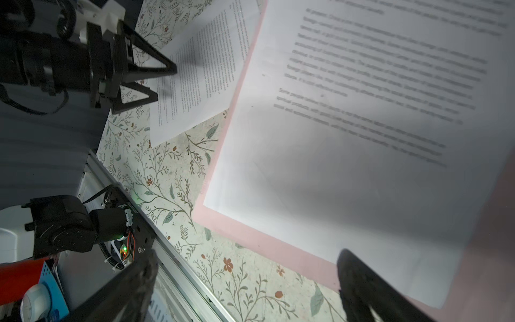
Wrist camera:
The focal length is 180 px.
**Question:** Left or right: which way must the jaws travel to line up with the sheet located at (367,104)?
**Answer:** right

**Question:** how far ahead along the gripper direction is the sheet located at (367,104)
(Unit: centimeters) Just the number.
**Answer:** 11.9

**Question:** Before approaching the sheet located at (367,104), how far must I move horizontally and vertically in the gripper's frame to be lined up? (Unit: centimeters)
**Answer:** right 12.0 / up 5.1

